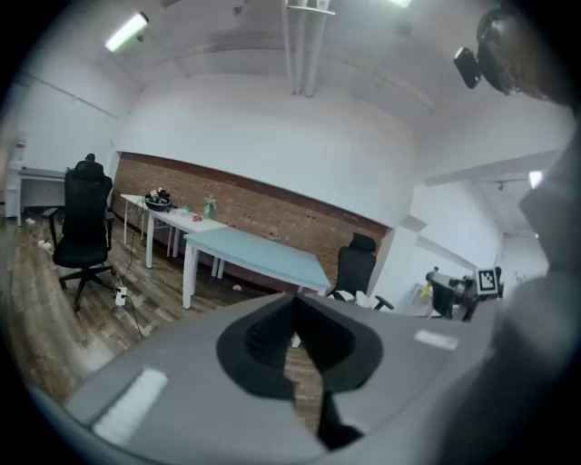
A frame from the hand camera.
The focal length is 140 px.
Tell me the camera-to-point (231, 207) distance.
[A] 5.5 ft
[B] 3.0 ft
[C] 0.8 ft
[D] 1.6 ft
[A]

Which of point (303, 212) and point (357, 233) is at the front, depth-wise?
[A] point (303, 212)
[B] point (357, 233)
[B]

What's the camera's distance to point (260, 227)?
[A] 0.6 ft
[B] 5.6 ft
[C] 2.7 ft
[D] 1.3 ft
[B]

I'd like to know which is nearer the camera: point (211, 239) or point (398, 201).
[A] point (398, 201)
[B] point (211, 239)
[B]

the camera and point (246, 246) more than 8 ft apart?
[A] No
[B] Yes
[A]

